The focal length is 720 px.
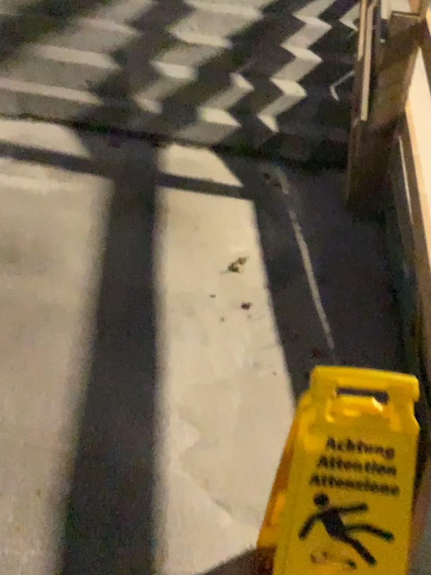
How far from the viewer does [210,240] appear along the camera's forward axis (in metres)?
3.27

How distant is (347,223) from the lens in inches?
139

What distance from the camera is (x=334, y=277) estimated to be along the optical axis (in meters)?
3.03

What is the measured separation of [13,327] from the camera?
8.14 feet

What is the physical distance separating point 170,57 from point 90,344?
2745 millimetres

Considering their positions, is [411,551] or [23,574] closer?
[411,551]

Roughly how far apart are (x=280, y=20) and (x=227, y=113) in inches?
37.6

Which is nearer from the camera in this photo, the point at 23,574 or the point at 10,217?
the point at 23,574

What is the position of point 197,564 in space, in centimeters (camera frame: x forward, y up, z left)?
(171, -63, 4)

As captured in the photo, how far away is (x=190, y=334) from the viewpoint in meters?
2.57

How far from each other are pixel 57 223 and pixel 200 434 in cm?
148

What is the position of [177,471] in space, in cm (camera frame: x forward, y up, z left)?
(197, -49, 10)

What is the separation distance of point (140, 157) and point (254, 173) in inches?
25.8

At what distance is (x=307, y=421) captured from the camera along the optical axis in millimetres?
1405

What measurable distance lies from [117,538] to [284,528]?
0.54 meters

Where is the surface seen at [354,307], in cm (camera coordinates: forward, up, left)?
(281, -8, -55)

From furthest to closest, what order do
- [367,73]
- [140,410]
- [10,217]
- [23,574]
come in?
[367,73] > [10,217] > [140,410] > [23,574]

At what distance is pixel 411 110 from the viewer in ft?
10.5

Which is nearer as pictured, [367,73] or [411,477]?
[411,477]

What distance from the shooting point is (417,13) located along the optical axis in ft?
10.2

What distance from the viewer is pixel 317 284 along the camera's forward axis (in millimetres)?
2976

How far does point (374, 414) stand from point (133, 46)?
391 centimetres

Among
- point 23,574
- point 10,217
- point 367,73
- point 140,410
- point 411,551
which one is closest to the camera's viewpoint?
point 411,551
